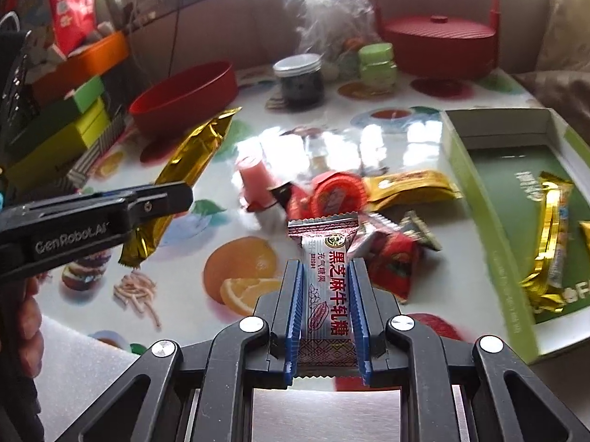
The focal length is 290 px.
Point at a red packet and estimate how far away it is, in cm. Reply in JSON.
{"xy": [394, 258], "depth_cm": 18.9}
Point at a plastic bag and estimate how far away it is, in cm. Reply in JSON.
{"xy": [323, 3], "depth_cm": 41.0}
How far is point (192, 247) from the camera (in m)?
0.244
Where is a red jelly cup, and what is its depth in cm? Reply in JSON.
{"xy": [338, 192], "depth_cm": 21.8}
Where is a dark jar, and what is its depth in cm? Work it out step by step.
Location: (300, 79)
Opposite edges: (279, 86), (322, 77)
Size in the image = sqrt((322 - 279)^2 + (86 - 77)^2) = 44 px
True size ≈ 6.5 cm
Distance = focal length * true size / size in the image = 290 * 6.5 / 44 = 42.8 cm
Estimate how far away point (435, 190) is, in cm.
22.4
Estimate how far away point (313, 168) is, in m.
0.299
